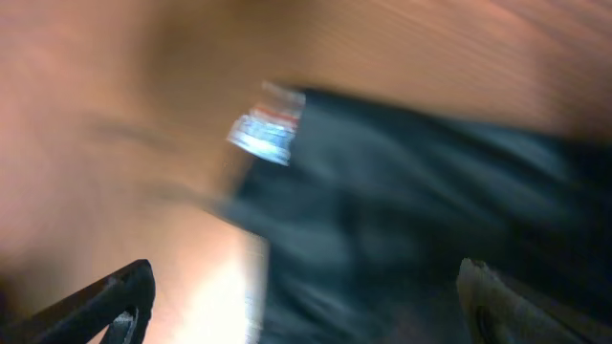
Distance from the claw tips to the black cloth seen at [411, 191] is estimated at 101 mm.
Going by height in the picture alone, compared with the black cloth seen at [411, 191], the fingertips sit lower.
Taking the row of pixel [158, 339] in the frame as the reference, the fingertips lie above it.
